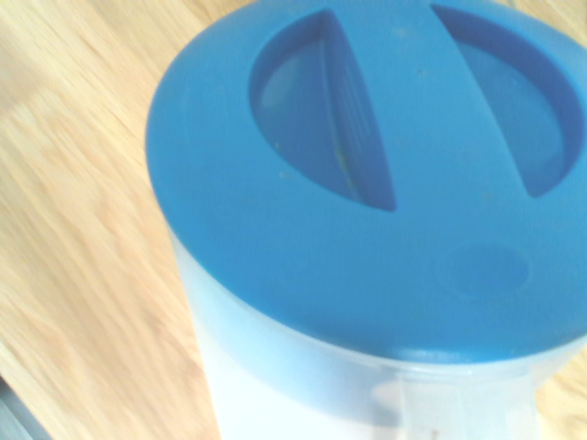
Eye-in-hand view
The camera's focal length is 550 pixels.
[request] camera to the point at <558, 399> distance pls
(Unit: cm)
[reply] 38.5
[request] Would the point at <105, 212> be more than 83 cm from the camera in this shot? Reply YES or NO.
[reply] NO
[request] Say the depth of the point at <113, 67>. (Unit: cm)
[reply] 38.5
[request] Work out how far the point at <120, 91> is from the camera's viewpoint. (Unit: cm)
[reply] 38.5
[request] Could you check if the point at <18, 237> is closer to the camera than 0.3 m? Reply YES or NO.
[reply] NO
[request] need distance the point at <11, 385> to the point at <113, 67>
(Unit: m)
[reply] 0.224
